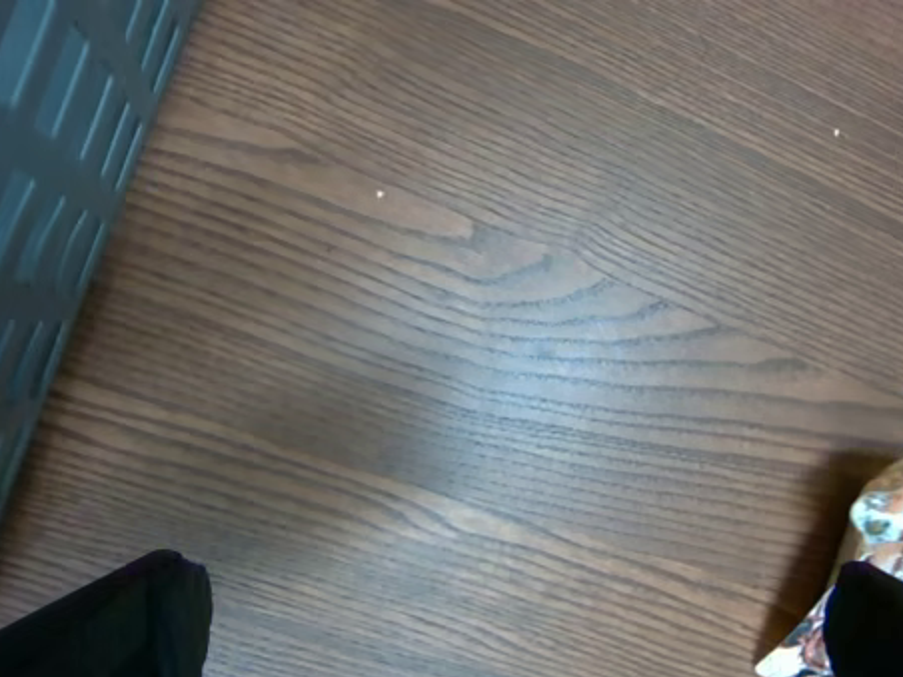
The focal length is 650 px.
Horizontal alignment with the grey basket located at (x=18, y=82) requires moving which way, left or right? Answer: left
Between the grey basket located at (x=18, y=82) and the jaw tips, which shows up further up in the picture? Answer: the grey basket located at (x=18, y=82)
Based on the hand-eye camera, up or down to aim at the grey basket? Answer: up
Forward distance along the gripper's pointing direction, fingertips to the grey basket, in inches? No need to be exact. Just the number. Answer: 3
